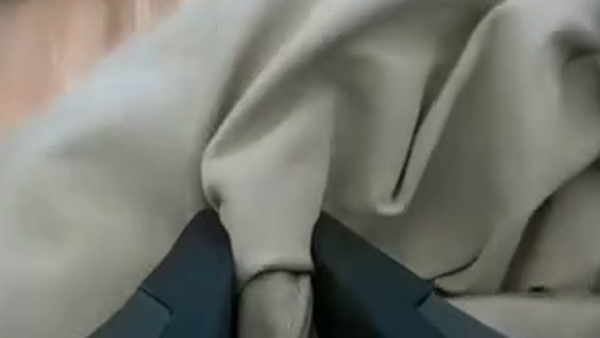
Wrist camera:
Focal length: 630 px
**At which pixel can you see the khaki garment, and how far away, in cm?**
<272, 292>, 8.6 cm

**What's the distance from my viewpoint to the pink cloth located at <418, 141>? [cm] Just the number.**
no pink cloth visible

